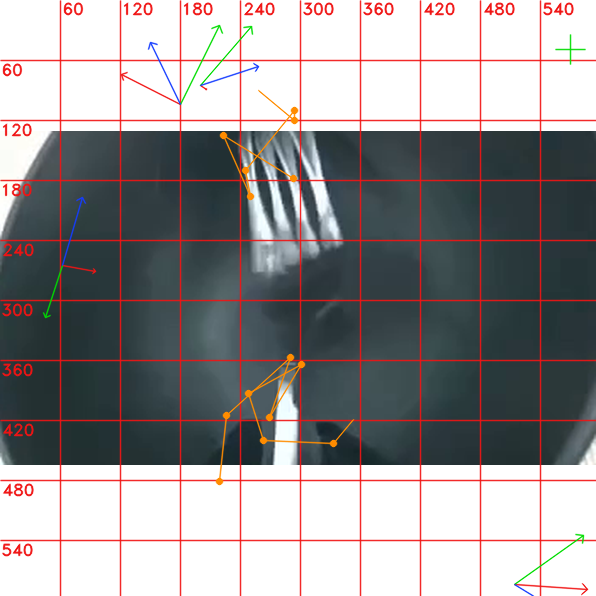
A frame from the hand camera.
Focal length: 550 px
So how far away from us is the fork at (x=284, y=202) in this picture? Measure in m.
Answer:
around 0.178 m
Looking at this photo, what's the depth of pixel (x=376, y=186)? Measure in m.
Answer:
around 0.175 m
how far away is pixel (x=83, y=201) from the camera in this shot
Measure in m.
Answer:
around 0.170 m
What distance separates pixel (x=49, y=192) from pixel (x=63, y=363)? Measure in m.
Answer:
around 0.053 m
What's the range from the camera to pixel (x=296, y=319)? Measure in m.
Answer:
around 0.177 m
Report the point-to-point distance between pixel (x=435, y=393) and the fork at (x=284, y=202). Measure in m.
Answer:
around 0.074 m
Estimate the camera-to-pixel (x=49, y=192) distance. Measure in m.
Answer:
around 0.163 m
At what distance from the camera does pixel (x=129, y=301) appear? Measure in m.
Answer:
around 0.180 m
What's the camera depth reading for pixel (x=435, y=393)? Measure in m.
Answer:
around 0.154 m
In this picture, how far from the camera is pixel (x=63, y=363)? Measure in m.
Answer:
around 0.161 m
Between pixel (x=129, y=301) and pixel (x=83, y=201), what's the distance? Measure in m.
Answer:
around 0.035 m
